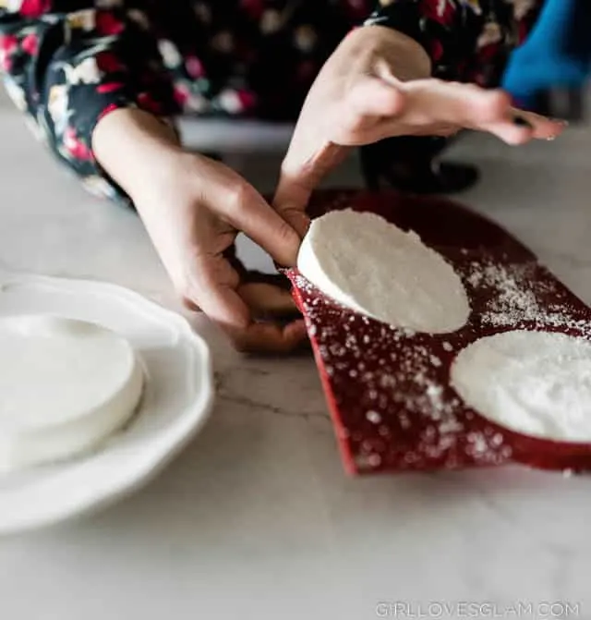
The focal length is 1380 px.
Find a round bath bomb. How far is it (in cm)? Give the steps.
Location: (382, 273)
Edge pixels: (307, 234), (467, 315)
Apparent size = √((467 − 307)² + (315 − 234)²) = 179 px
True size ≈ 7.8 cm
Distance = focal length × true size ÷ apparent size = 1380 × 7.8 ÷ 179 = 60.1 cm
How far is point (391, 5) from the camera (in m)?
0.688
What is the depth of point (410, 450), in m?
0.512
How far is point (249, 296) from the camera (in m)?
0.622
